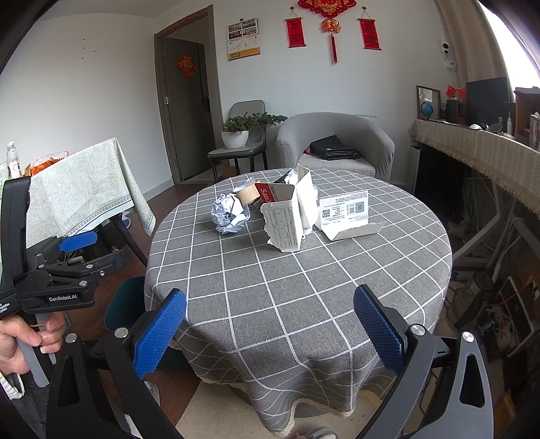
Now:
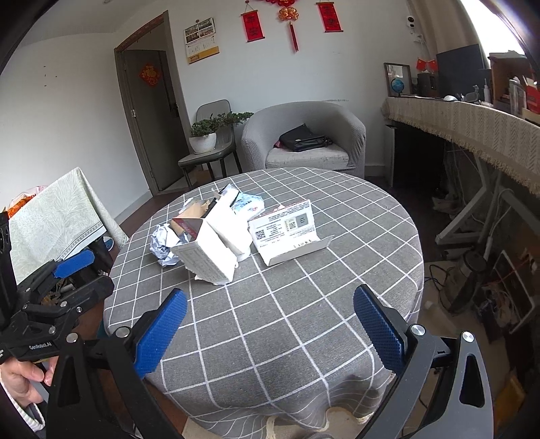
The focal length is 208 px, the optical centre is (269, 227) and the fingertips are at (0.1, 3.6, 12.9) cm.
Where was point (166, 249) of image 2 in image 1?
[229, 216]
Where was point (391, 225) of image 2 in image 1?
[426, 224]
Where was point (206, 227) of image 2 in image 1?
[295, 193]
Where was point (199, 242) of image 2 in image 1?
[291, 203]
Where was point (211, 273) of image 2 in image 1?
[285, 238]
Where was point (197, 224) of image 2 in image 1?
[284, 190]
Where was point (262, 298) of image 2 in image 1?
[330, 265]
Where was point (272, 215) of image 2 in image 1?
[338, 197]
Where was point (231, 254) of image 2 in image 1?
[301, 226]
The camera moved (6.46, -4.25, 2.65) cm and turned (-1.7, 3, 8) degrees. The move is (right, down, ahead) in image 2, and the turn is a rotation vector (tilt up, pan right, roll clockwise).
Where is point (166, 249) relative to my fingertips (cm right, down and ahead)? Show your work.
In image 1: (229, 216)
Lens distortion: too large to triangulate
Depth by eye ≈ 25.0 cm
Right of the camera ≈ -13.6 cm
Down from the camera ≈ 2.9 cm
From the fingertips = (right, down, depth) − fingertips = (-13.6, 2.9, 25.0) − (0.1, 3.6, 12.9) = (-13.7, -0.7, 12.1) cm
Between the fingers? no
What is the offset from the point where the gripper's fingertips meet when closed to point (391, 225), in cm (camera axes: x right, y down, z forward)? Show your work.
In image 1: (426, 224)
Lens distortion: too large to triangulate
Depth by eye ≈ 24.0 cm
Right of the camera ≈ 16.1 cm
Down from the camera ≈ -0.3 cm
From the fingertips = (right, down, depth) − fingertips = (16.1, -0.3, 24.0) − (0.1, 3.6, 12.9) = (16.0, -3.9, 11.1) cm
Between the fingers? no
